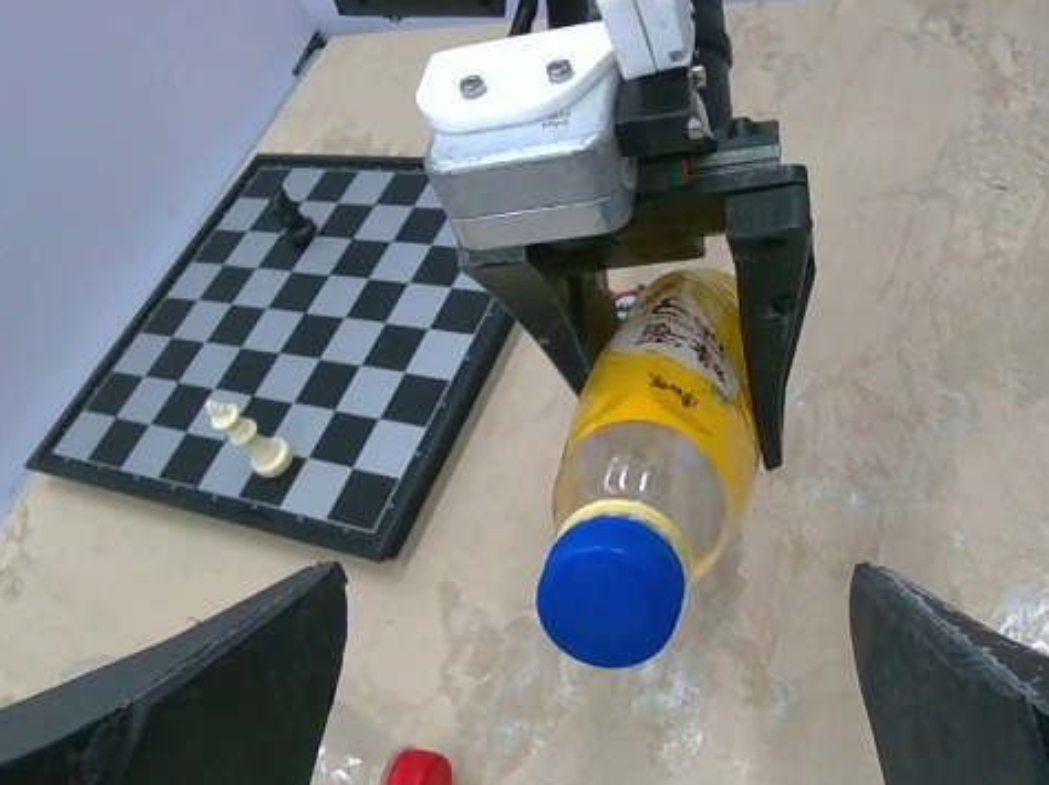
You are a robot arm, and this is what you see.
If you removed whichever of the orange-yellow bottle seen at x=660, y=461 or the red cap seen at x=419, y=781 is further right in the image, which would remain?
the red cap

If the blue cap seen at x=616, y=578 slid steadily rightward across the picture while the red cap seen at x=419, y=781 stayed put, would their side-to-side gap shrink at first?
no

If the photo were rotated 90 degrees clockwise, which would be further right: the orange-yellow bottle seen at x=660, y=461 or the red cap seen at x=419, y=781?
the orange-yellow bottle

